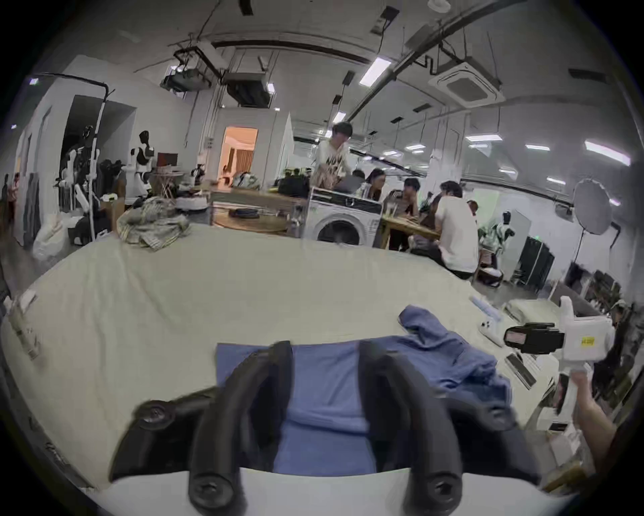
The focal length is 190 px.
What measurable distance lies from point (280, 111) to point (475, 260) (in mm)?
6468

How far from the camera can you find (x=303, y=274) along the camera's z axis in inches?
25.74

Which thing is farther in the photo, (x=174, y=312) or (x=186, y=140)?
(x=186, y=140)

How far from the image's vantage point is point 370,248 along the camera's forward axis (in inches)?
46.03

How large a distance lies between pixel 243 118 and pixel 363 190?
19.353 feet

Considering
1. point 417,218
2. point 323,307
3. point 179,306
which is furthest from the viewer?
point 417,218

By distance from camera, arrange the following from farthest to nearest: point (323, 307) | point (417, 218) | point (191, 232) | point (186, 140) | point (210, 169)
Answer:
point (210, 169) > point (186, 140) > point (417, 218) > point (191, 232) > point (323, 307)

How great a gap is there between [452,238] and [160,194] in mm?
5133

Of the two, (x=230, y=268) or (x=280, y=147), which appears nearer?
(x=230, y=268)

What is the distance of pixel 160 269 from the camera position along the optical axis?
44.4 centimetres

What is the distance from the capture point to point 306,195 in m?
1.553

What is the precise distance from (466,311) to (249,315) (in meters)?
0.787

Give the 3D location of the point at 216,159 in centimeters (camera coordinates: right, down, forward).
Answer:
(-342.0, -320.6, 504.3)

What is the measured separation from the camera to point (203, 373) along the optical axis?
23.8 centimetres

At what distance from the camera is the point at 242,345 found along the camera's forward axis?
0.315m

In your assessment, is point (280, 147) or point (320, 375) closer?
point (320, 375)

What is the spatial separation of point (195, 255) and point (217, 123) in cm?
664.8

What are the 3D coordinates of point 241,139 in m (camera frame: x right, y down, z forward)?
(-2.620, -3.855, 5.093)

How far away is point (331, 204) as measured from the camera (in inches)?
54.88

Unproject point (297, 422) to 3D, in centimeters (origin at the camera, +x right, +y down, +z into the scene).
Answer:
(-3.6, 23.4, 20.6)

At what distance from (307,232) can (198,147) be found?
5.435m

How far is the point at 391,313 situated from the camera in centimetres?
52.9

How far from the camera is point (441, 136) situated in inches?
200.10
